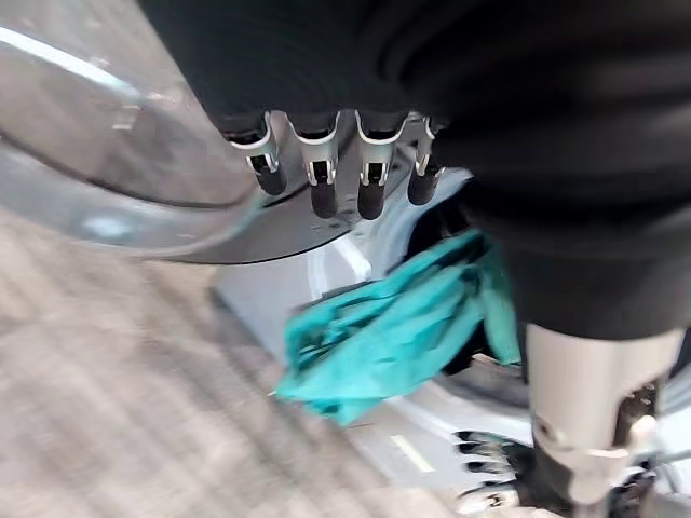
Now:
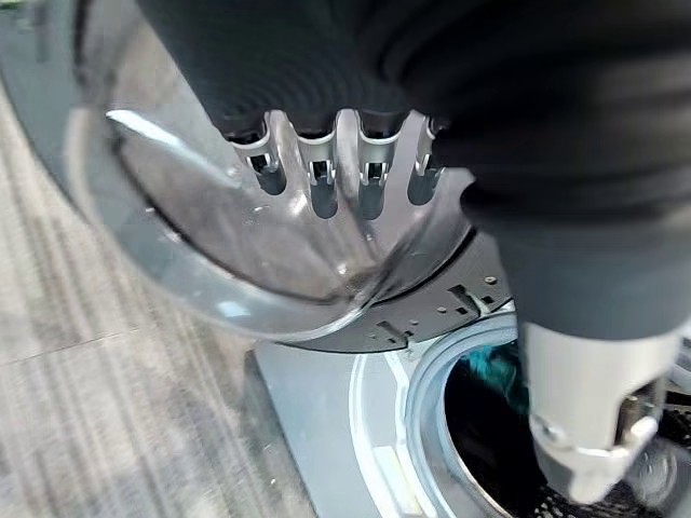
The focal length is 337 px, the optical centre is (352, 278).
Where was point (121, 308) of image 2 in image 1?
[47, 278]
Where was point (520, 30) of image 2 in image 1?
on the gripper
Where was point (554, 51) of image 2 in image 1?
on the gripper
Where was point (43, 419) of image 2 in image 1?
[12, 405]
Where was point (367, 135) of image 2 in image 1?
on the gripper
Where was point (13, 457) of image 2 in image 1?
out of view
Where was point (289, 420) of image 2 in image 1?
[271, 338]
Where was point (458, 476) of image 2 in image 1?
hidden
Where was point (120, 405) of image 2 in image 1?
[89, 371]
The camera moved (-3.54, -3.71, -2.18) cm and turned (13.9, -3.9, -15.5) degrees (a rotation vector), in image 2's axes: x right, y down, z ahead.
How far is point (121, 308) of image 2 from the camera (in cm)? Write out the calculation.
Match in image 1: (47, 278)
Lens distortion: small
Corrected for the turn = (47, 278) rotated by (-13.9, 3.9, 15.5) degrees = (86, 283)
Disparity in x = 86 - 121 = -35 px
Pixels from centre = 86 - 352 = -266 px
Depth = (focal length · move right - pixels from centre · move ahead) / disparity = (337 · (-3.54) - (-266) · (-2.18)) / (-35) = (-1192.98 - 579.88) / (-35) = -1772.86 / (-35) = 50.7 cm
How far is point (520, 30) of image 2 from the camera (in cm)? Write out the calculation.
Match in image 1: it moves with the camera, so can't triangulate
Estimated depth ≈ 4.8 cm
